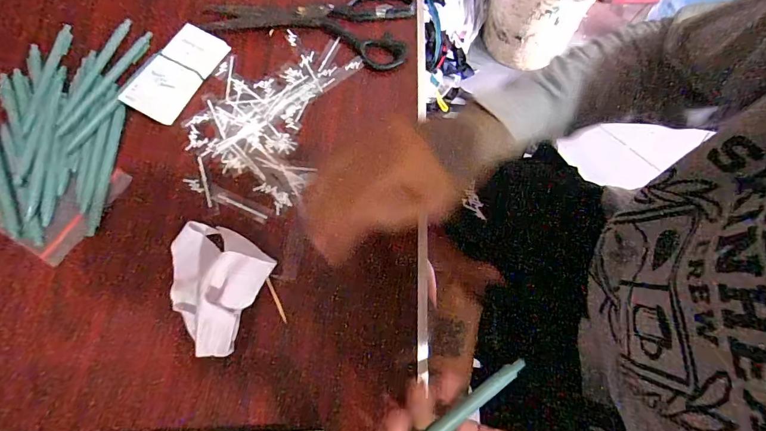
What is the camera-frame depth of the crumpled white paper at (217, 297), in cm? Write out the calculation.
Opposite edges: (223, 227), (223, 357)
Actual size parallel to the image plane ≈ 11.7 cm
Size in the image = 357 − 227 = 130 px
Focal length ≈ 400 px
Distance from the camera = focal length × actual size ÷ size in the image = 400 × 11.7 ÷ 130 = 36.0 cm
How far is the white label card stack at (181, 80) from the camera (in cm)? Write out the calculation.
Opposite edges: (206, 31), (141, 113)
Actual size parallel to the image plane ≈ 11.5 cm
Size in the image = √((206 − 141)² + (113 − 31)²) = 105 px
Distance from the camera = focal length × actual size ÷ size in the image = 400 × 11.5 ÷ 105 = 43.8 cm
